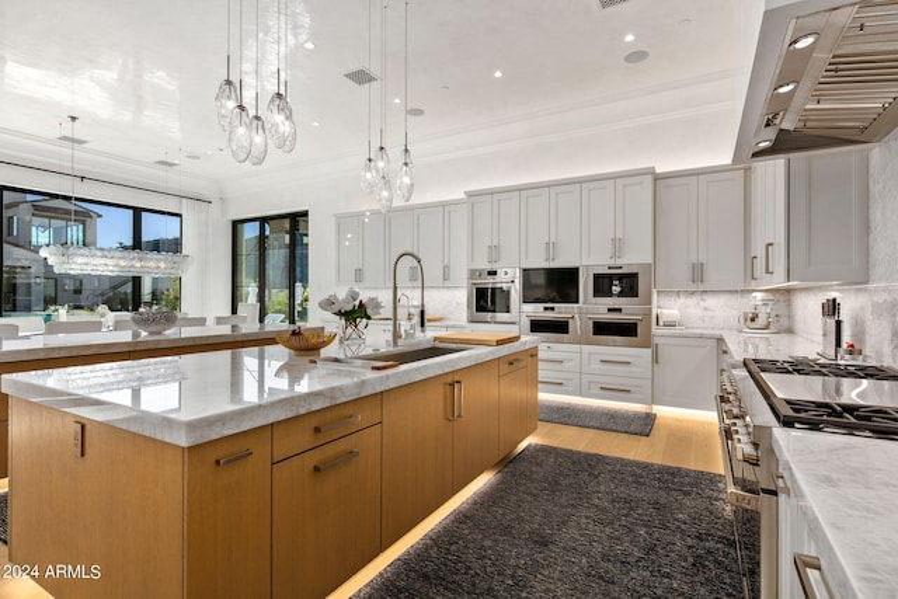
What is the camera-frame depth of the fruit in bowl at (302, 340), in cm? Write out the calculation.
Edge pixels: (276, 338), (335, 339)
Physical span across the view ≈ 28.4 cm
Span in pixels = √((335 − 276)² + (339 − 338)²) = 59 px
Focal length ≈ 450 px
Distance = focal length × physical span / span in pixels = 450 × 28.4 / 59 = 216.6 cm
